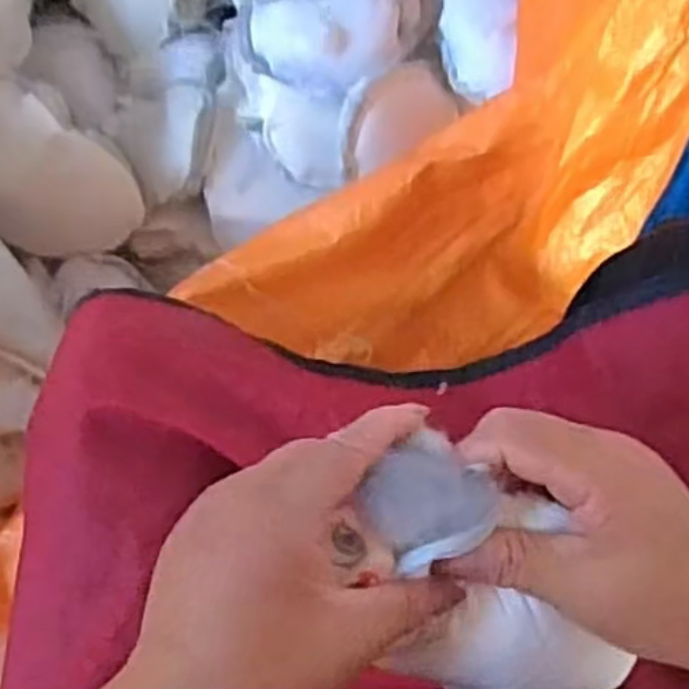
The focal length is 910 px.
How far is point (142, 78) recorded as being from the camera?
2.798 feet

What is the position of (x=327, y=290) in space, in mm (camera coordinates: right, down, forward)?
(-13, -37, 673)

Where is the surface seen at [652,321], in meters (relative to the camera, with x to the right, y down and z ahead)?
(0.156, -0.010, 0.470)

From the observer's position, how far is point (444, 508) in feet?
1.082

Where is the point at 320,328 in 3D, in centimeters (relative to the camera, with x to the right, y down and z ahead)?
(-1.8, -0.9, 68.6)

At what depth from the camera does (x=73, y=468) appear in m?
0.488

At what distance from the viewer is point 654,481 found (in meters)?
0.326

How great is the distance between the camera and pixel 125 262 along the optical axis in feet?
2.830

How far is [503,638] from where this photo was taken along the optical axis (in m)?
0.345

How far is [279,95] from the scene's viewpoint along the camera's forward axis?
0.748 metres

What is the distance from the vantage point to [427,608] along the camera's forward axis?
336mm

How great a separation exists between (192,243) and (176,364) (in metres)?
0.360

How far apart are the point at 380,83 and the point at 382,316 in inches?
6.88

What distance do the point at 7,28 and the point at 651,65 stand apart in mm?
529

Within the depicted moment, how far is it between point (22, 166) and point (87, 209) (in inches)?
2.49

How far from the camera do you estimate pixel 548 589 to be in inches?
12.83
